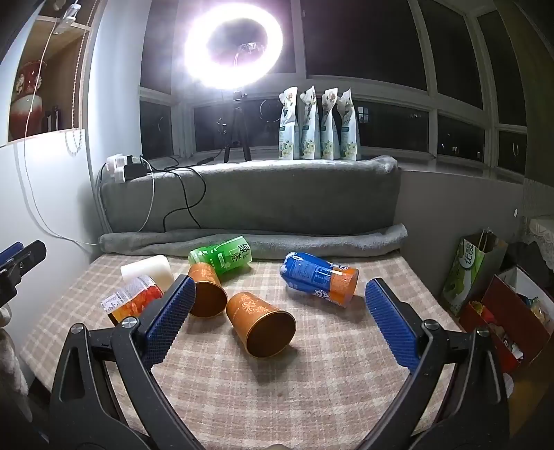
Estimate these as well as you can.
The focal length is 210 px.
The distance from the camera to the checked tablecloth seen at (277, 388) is 0.192 metres.
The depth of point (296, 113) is 0.585 metres.
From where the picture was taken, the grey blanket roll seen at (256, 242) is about 0.462 metres away.
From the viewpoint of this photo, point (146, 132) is 0.867 metres away.
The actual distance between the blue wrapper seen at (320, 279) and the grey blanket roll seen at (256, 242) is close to 0.189 metres.
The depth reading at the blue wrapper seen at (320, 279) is 0.316 metres.
